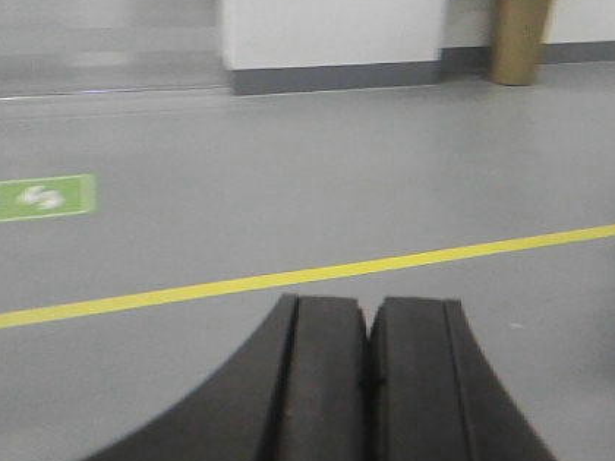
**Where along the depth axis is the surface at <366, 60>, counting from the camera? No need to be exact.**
321 centimeters

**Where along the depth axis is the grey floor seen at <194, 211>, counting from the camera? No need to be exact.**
212 centimeters

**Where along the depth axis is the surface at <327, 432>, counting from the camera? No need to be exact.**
10 centimeters

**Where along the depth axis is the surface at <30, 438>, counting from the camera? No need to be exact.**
132 centimeters

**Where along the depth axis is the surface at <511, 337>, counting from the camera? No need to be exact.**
161 centimeters

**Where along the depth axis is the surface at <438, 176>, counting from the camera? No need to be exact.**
239 centimeters

